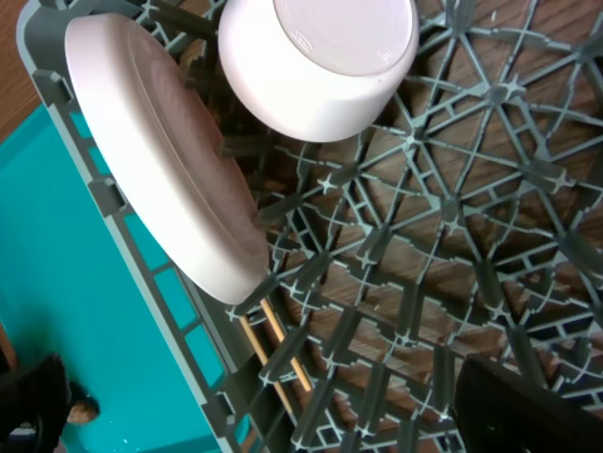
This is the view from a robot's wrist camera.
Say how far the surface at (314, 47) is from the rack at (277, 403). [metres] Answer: about 0.312 m
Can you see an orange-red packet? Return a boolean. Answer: false
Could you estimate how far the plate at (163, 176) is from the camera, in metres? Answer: about 0.161 m
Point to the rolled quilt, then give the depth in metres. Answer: The camera can't see the rolled quilt from here.
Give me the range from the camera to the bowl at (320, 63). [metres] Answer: about 0.206 m
